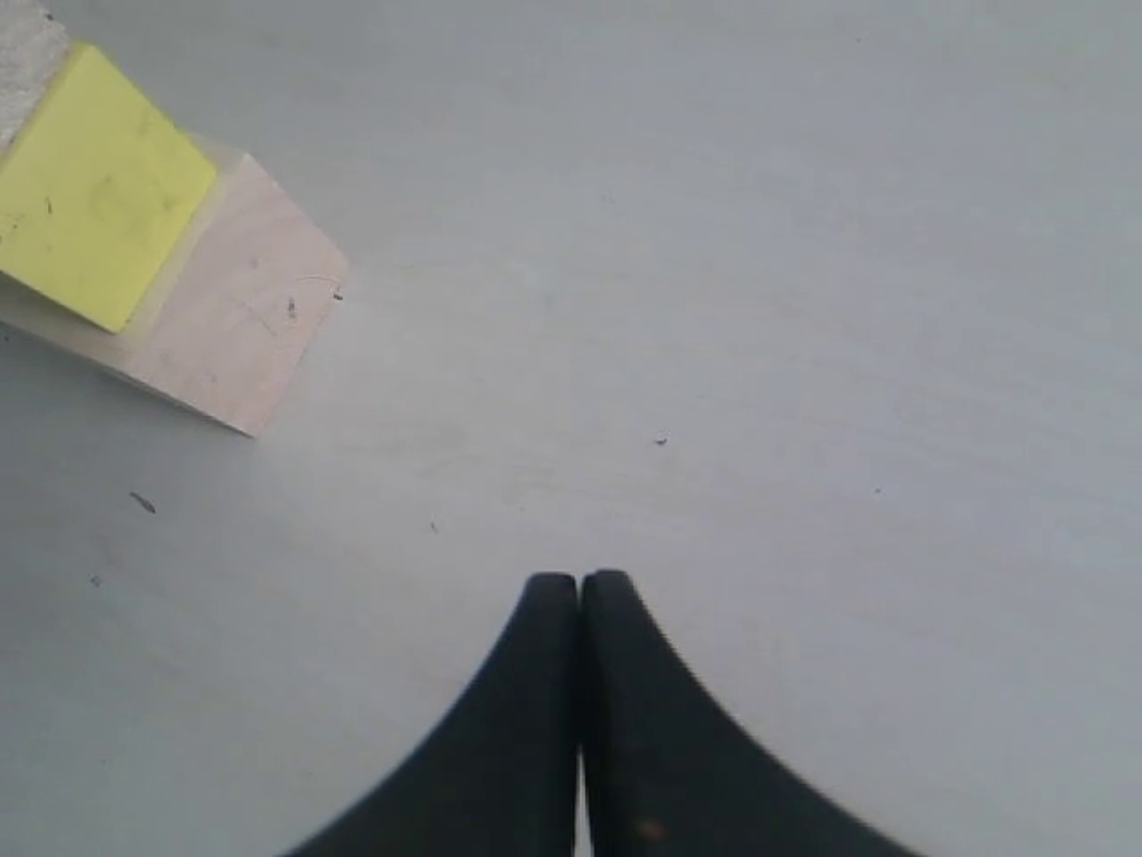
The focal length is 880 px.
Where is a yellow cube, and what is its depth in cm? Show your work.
Position in the image: (99, 188)
Edges: (32, 288), (151, 104)
Apparent size = sqrt((151 - 32)^2 + (288 - 104)^2) = 219 px
Actual size ≈ 6.0 cm
Depth = focal length * actual size / apparent size = 880 * 6.0 / 219 = 24.1 cm
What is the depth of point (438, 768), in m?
0.072
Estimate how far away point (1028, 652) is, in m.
0.268
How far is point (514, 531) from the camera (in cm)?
30.8
